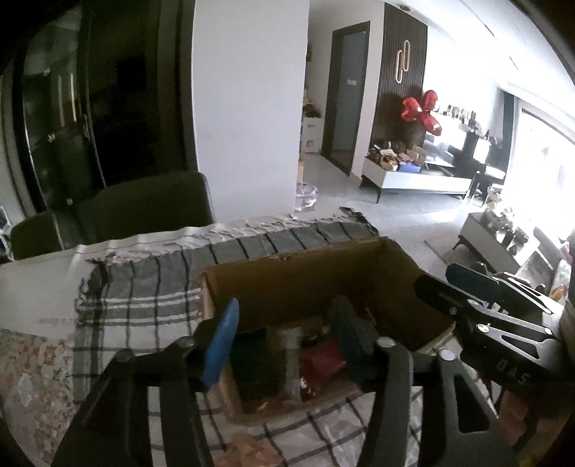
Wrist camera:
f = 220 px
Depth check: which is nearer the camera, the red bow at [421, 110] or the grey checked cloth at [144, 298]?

the grey checked cloth

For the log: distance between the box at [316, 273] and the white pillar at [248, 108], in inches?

42.1 in

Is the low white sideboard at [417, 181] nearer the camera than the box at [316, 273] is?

nope

